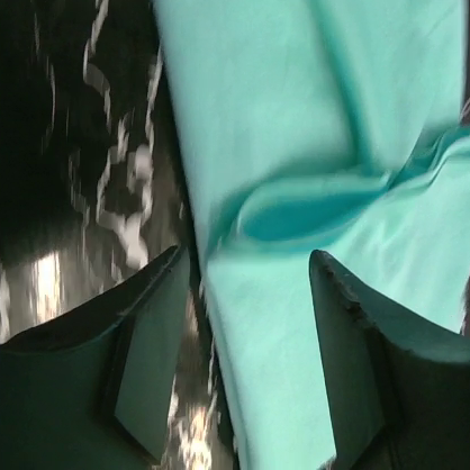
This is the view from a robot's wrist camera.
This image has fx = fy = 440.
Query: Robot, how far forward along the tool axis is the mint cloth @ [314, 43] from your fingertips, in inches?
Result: 4.4
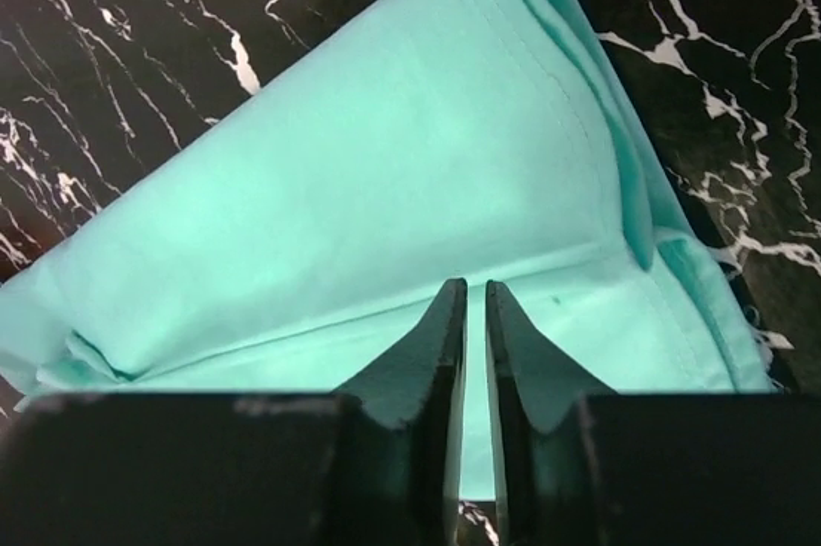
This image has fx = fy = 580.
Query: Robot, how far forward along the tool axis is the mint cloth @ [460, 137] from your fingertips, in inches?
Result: 2.6
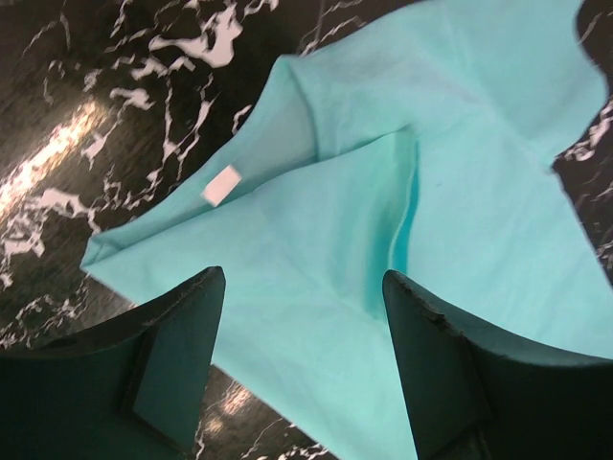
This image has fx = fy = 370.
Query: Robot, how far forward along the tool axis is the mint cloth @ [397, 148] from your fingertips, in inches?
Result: 6.2
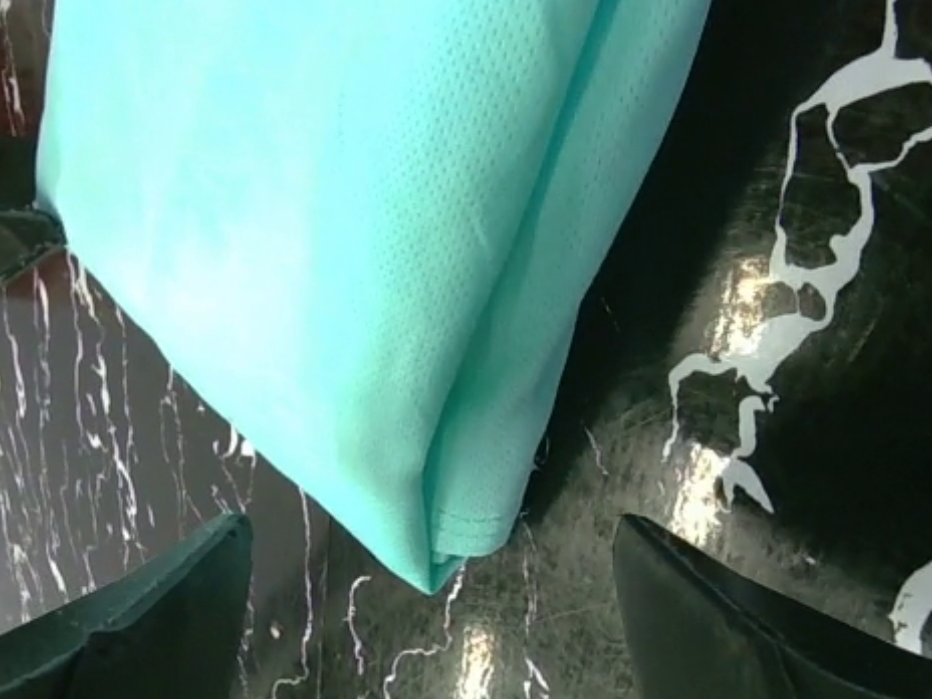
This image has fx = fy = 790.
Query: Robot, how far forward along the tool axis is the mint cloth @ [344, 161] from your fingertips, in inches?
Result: 1.8
